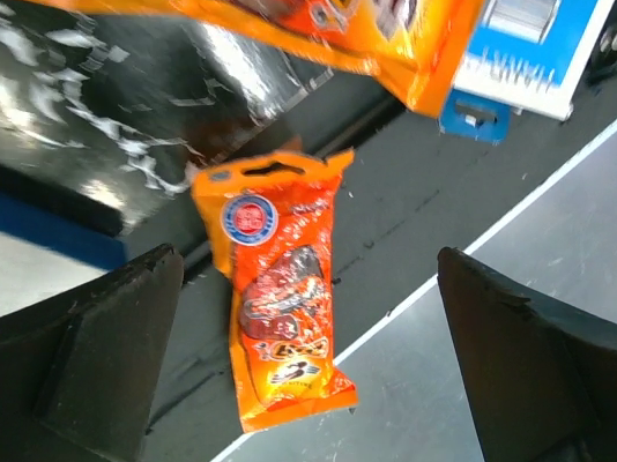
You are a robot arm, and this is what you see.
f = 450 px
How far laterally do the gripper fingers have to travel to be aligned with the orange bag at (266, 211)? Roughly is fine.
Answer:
Roughly 2 cm left.
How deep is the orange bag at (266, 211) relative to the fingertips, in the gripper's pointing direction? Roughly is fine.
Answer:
Around 5 cm forward.
